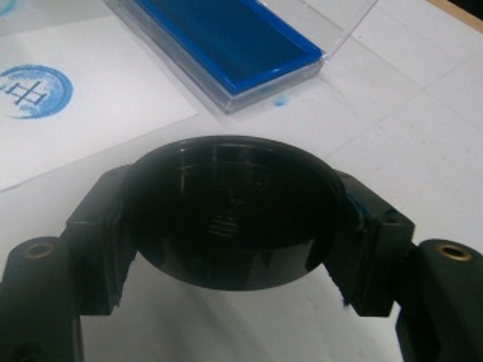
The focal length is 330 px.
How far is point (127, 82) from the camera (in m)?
0.192
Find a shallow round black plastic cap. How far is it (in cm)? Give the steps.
Location: (234, 198)
Endpoints: (126, 212), (338, 212)
Apparent size = 338 − 126 = 212 px
Physical size ≈ 5.1 cm
Distance from the camera = focal length × physical size ÷ apparent size = 330 × 5.1 ÷ 212 = 7.9 cm
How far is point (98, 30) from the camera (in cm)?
21.6
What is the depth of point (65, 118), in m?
0.170
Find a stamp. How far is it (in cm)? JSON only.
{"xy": [29, 94], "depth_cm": 17.4}
